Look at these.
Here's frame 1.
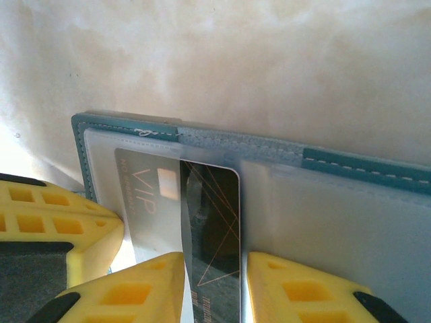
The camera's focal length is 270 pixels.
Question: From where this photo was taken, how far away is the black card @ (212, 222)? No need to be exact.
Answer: 93 millimetres

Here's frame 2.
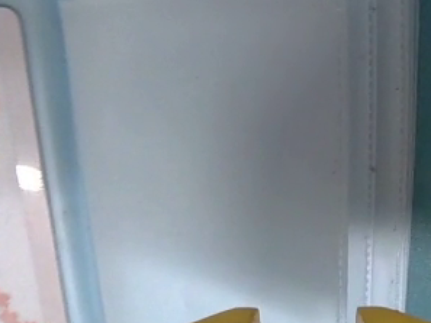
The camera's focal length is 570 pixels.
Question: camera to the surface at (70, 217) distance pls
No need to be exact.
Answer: 133 millimetres

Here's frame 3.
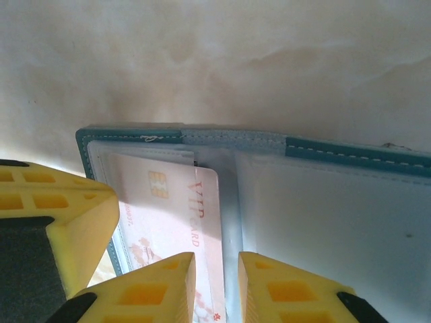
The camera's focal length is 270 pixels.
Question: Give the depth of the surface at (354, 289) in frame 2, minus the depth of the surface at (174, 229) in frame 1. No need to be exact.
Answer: 31 millimetres

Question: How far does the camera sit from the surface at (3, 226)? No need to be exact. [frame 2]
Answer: 134 millimetres

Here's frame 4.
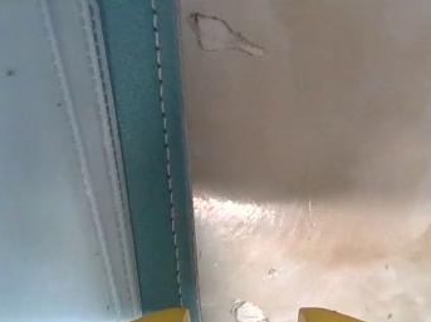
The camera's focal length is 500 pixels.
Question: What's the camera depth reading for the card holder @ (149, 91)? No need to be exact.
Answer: 100 millimetres

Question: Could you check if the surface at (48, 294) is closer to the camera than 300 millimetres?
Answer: yes

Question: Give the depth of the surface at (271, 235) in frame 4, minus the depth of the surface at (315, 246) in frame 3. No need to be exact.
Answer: 22 millimetres

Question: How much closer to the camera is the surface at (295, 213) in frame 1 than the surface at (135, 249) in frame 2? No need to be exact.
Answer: 55 millimetres

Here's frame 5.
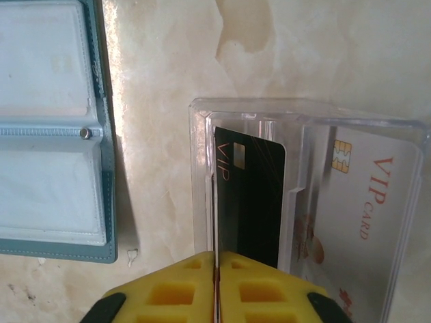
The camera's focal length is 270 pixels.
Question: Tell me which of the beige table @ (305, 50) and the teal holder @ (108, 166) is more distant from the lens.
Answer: the teal holder

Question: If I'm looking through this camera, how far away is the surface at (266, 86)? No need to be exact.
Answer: 136 millimetres

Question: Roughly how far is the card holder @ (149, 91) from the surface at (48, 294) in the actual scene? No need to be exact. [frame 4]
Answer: 56 millimetres

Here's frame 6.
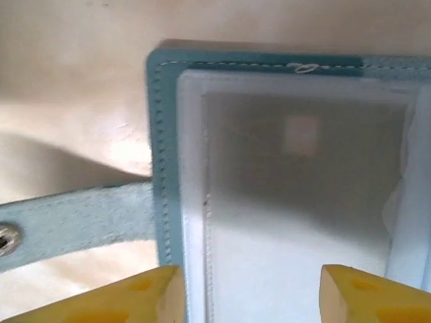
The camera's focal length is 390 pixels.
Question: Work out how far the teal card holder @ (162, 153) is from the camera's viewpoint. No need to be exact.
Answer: 116 millimetres

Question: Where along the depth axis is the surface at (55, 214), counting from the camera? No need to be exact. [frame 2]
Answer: 133 millimetres

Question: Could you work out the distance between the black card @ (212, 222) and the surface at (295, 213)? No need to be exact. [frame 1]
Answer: 29 millimetres

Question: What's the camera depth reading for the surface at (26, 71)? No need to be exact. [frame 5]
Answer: 145 millimetres

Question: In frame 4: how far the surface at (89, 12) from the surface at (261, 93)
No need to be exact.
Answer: 39 millimetres

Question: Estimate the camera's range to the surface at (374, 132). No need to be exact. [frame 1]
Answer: 64 millimetres

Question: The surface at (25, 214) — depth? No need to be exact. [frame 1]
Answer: 90 millimetres

